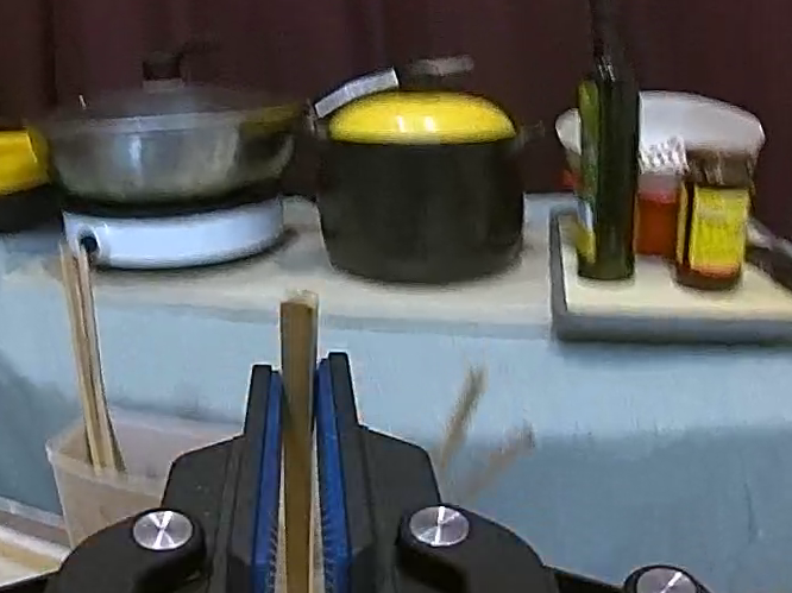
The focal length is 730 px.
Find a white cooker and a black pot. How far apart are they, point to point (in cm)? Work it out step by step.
White cooker: pixel (182, 226), depth: about 72.2 cm
Black pot: pixel (426, 190), depth: about 66.6 cm
Offset in the image plane: about 23.6 cm
Depth offset = 72.2 - 66.6 = 5.6 cm
Total distance = sqrt(offset in the image plane^2 + depth offset^2) = sqrt(23.6^2 + 5.6^2) = 24.3 cm
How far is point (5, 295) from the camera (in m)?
0.716
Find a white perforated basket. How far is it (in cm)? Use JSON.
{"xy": [99, 475], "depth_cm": 33.4}
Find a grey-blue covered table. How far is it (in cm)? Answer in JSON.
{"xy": [646, 428], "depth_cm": 47.0}
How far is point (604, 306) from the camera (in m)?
0.567
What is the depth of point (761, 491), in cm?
44.0
